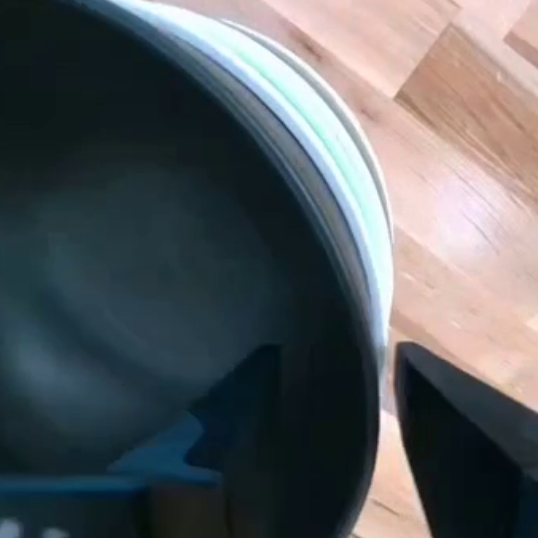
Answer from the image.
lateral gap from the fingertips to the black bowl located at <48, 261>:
3 inches left.
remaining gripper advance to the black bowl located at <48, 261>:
2 inches.
